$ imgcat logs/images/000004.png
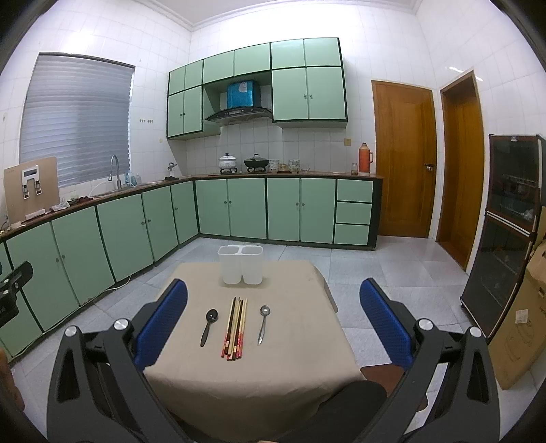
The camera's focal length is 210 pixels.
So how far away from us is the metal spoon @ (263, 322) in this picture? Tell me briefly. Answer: 0.53 metres.
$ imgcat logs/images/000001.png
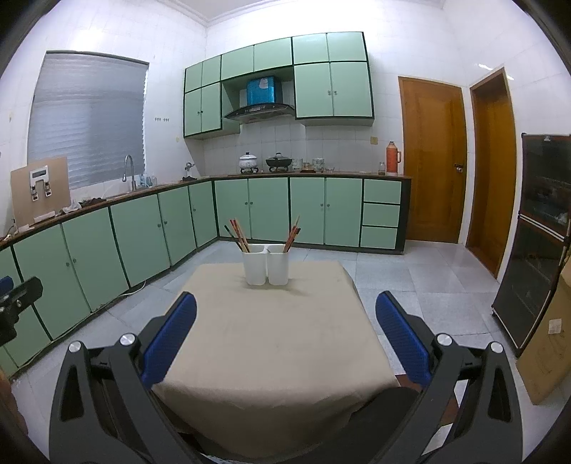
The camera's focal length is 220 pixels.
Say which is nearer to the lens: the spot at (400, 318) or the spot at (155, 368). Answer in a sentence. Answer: The spot at (155, 368) is nearer the lens.
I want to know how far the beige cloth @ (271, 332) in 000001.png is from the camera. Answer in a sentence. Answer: It's about 0.51 metres away.
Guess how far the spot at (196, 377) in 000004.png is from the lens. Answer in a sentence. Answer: It's roughly 0.34 metres from the lens.
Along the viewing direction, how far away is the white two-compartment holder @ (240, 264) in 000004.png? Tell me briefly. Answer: 0.69 metres or so.
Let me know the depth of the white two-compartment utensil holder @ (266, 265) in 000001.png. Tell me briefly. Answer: Roughly 0.71 metres.
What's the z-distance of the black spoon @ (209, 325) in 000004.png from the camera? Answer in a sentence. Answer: The depth is 0.51 metres.
